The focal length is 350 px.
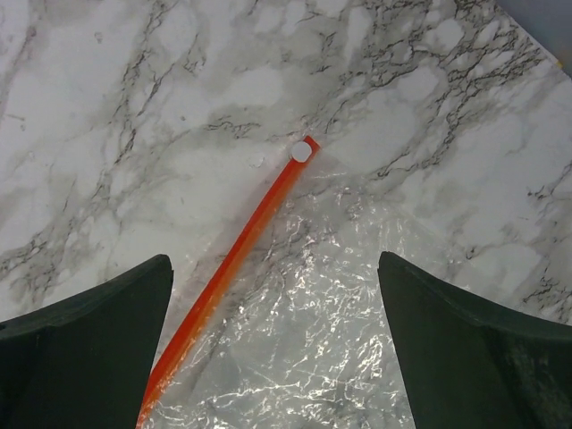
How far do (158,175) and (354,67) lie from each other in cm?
17.4

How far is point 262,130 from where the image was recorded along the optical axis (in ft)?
0.894

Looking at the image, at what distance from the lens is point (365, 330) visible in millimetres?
294

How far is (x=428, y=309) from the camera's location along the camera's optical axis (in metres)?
0.096

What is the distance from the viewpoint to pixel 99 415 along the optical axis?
0.091 meters

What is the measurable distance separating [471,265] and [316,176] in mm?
151

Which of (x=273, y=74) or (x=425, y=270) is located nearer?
(x=273, y=74)

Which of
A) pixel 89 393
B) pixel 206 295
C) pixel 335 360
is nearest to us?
pixel 89 393

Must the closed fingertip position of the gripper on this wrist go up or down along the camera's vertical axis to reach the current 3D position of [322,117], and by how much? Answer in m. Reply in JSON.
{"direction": "up", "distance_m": 0.097}

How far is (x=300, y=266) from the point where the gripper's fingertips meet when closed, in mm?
139

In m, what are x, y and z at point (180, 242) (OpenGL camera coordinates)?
(-0.086, -0.021, -0.278)

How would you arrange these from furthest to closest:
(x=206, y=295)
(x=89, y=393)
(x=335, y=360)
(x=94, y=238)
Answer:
(x=335, y=360)
(x=94, y=238)
(x=206, y=295)
(x=89, y=393)

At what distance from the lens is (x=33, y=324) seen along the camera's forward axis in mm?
76

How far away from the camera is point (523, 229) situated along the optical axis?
29.1cm

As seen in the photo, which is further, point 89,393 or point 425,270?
point 425,270

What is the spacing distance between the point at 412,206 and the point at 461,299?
20.1 cm

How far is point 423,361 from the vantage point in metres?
0.100

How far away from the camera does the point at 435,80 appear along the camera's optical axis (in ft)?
0.902

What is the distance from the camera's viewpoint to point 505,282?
29.5 centimetres

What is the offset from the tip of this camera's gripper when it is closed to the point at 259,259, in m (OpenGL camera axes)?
(-0.017, -0.015, -0.134)

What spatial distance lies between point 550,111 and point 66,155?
1.268ft

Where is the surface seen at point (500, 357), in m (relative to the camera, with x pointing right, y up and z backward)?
(0.039, -0.026, -0.063)

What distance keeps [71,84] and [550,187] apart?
391 mm

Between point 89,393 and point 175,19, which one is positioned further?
point 175,19

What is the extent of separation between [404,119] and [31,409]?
0.277 meters

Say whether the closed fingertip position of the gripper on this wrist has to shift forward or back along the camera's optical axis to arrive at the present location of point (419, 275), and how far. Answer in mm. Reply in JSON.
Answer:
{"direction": "back", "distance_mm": 35}

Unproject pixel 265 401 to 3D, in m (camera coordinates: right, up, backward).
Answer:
(-0.019, -0.157, -0.296)
